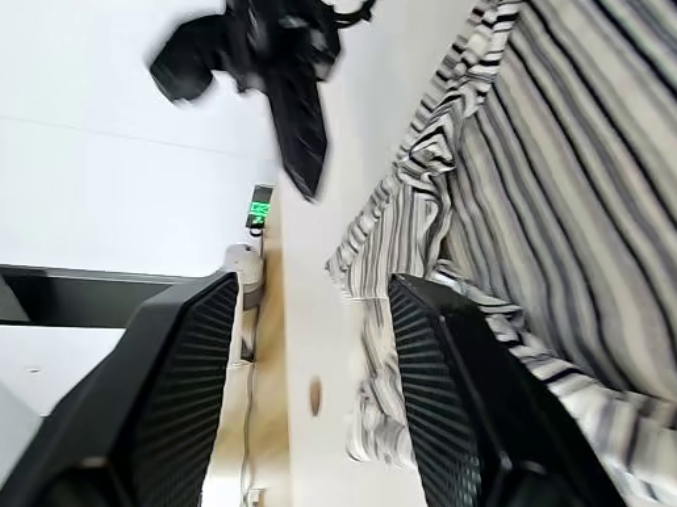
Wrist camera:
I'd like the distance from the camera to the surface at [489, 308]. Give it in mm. Approx. 217 mm
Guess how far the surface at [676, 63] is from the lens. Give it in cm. Approx. 15.3 cm
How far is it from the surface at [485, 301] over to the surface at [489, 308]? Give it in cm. Approx. 0.6 cm
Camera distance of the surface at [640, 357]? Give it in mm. Approx. 149 mm
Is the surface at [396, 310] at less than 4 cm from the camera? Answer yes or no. No
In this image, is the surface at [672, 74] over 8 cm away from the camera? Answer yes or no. Yes
